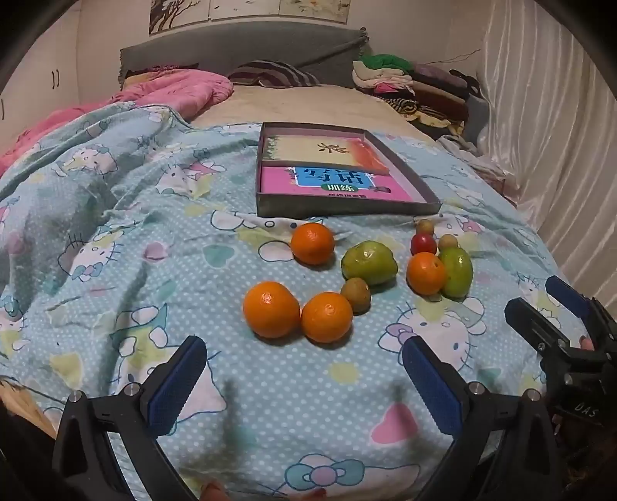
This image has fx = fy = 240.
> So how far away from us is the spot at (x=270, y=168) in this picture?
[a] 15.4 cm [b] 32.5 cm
[b] 32.5 cm
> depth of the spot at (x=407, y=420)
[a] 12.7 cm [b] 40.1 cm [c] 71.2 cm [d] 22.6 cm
[a] 12.7 cm
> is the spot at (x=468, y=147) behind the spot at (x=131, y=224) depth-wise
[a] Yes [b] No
[a] Yes
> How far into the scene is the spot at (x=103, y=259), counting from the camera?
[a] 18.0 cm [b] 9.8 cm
[a] 18.0 cm
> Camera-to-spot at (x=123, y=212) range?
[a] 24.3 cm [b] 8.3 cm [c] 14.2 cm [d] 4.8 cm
[a] 24.3 cm
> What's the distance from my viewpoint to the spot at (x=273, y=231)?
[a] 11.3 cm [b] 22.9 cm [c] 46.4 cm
[b] 22.9 cm
